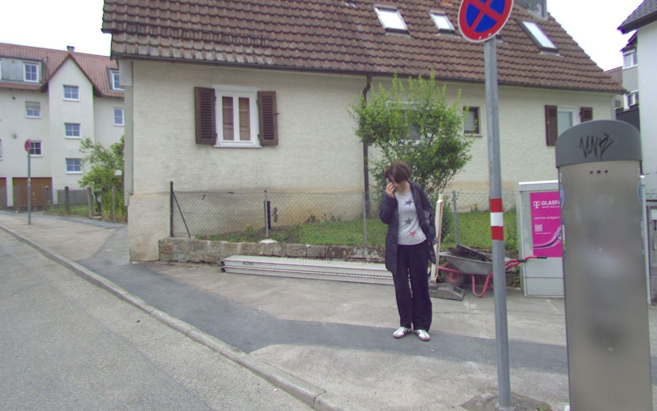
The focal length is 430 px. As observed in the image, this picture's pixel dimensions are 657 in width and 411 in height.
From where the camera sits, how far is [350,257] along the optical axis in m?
6.90

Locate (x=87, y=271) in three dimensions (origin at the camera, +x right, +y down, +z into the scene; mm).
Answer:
(-4069, 1079, 7219)

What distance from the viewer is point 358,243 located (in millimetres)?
6956

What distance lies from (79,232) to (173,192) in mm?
6008

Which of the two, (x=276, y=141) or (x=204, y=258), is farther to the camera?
(x=276, y=141)

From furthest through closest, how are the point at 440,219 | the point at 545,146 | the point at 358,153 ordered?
the point at 545,146 > the point at 358,153 > the point at 440,219

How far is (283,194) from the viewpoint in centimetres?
905

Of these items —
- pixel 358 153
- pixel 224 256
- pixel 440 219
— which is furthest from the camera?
pixel 358 153

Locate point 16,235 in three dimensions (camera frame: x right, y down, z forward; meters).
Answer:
(-9.17, 0.85, 12.51)

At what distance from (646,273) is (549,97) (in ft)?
26.8

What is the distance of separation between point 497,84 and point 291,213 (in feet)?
21.7

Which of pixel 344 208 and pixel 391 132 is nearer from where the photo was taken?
pixel 391 132

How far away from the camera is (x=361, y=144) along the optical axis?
9898 mm

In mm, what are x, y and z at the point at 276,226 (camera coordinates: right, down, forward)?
(-1086, 415, 8864)

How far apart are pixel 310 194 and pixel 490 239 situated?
396 cm

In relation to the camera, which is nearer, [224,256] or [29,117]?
[224,256]

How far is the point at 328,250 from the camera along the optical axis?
7025mm

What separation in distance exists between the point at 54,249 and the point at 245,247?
504cm

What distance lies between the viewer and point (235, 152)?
883 cm

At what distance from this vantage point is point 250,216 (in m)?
8.72

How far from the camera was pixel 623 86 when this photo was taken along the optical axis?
42.0ft

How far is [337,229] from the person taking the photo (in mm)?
8301

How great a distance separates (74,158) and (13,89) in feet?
20.2
